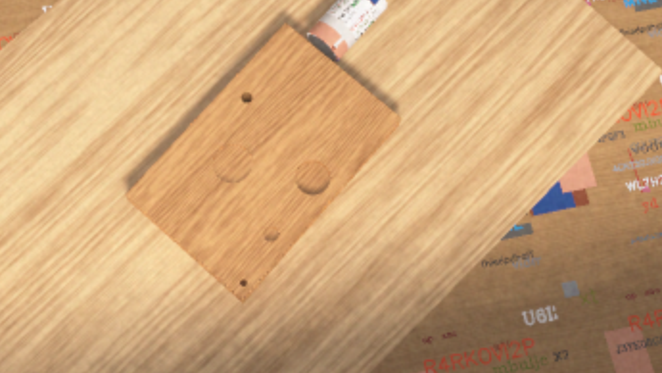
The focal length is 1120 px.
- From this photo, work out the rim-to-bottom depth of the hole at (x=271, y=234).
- 5 mm.
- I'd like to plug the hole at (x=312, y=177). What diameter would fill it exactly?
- 27 mm.
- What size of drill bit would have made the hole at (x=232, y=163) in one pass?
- 31 mm.
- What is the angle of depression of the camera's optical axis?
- 77 deg.
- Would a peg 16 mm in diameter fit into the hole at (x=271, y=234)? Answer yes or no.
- No.
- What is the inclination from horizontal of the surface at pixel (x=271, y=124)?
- 0 deg.
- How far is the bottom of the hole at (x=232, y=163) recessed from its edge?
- 3 mm.
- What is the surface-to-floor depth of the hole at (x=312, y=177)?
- 7 mm.
